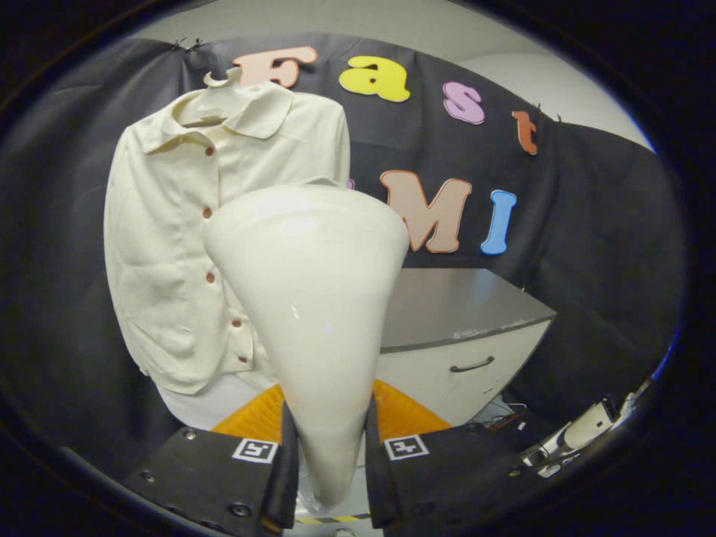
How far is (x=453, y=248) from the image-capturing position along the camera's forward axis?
0.78m

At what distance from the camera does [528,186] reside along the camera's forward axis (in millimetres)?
742

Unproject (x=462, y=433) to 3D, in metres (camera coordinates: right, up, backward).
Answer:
(0.042, -0.071, -0.063)

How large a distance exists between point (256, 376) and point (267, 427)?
0.921ft

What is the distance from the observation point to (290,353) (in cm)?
9.4

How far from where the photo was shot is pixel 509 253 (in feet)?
2.75

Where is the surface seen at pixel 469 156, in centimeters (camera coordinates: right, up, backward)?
(37.7, 42.0, -64.8)

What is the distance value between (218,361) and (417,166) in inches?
28.17

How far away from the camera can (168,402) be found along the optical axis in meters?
0.28

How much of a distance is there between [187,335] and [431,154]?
770 millimetres

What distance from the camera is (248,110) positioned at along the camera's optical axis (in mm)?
200

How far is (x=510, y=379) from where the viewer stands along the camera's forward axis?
1.547 ft

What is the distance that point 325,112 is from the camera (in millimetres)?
236

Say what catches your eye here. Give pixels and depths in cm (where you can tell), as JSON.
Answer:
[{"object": "black cloth wall", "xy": [597, 224]}, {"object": "garment steamer", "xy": [308, 297], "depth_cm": 9.4}, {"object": "hanger", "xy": [221, 87]}, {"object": "hanging shirt", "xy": [195, 239], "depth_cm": 22.5}]

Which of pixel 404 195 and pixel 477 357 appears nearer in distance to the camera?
pixel 477 357

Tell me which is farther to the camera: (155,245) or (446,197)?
(446,197)

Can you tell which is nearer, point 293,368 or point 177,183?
point 293,368

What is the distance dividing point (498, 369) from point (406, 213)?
0.54 metres
